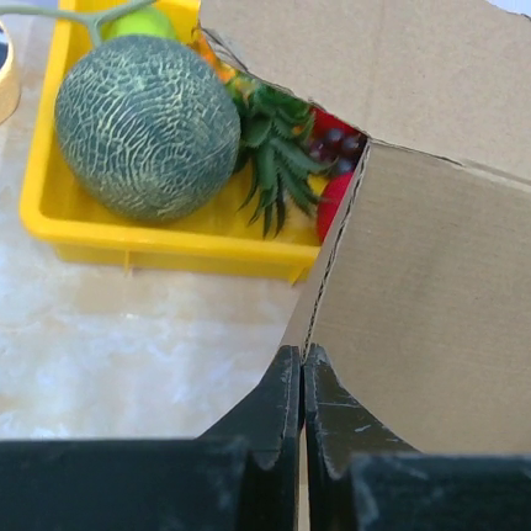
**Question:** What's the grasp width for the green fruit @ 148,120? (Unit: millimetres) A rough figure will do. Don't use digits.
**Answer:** one hundred nine millimetres

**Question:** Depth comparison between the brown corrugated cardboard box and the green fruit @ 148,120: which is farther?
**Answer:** the green fruit

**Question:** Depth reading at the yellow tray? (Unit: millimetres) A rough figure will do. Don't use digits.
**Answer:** three hundred sixteen millimetres

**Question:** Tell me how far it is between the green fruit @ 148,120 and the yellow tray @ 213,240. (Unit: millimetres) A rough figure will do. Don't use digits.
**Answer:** eighty-two millimetres

